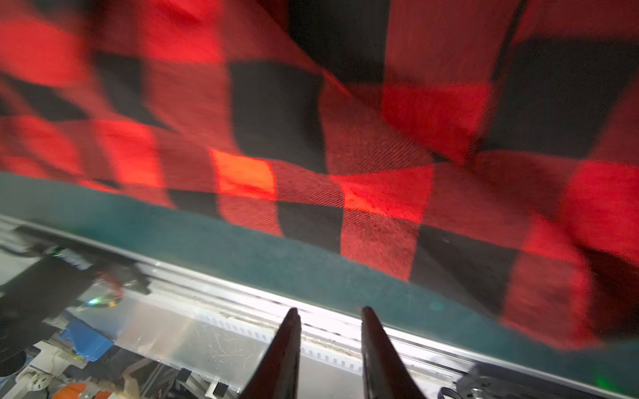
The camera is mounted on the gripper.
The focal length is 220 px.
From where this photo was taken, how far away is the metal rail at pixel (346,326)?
From the viewpoint of this photo, the metal rail at pixel (346,326) is 23.4 cm away.
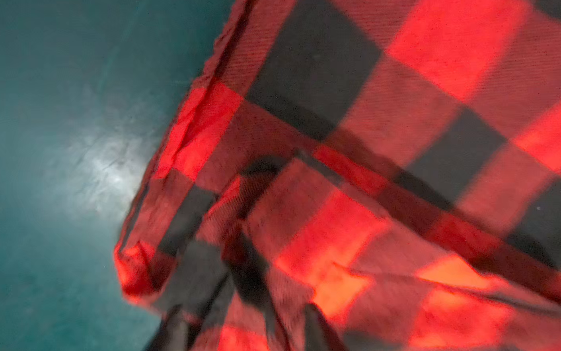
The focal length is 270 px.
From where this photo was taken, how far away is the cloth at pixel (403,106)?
From the viewpoint of this photo, the cloth at pixel (403,106) is 12.5 cm away.
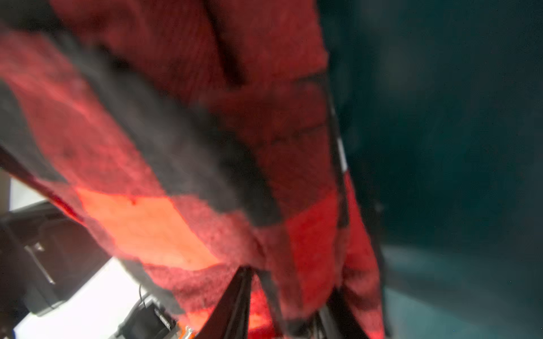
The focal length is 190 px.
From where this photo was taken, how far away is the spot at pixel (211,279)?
From the viewpoint of this photo, the spot at pixel (211,279) is 9.7 cm away.
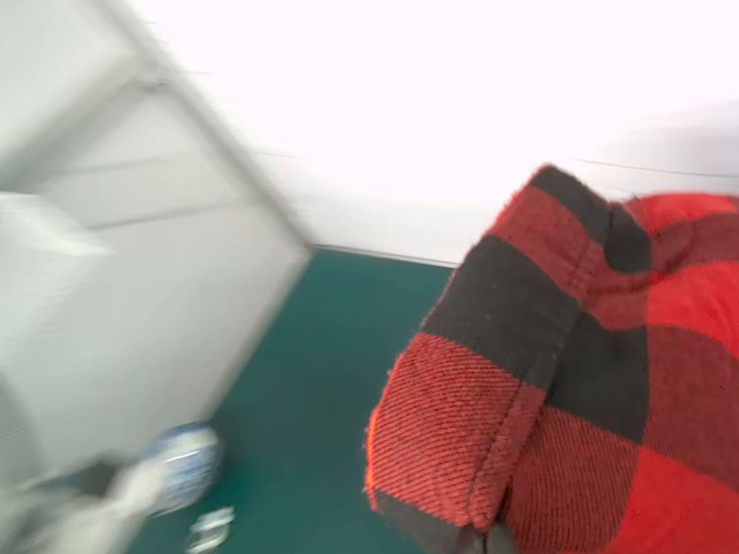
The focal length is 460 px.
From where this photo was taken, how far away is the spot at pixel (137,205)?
From the viewpoint of this photo, the spot at pixel (137,205) is 74.2 cm away.
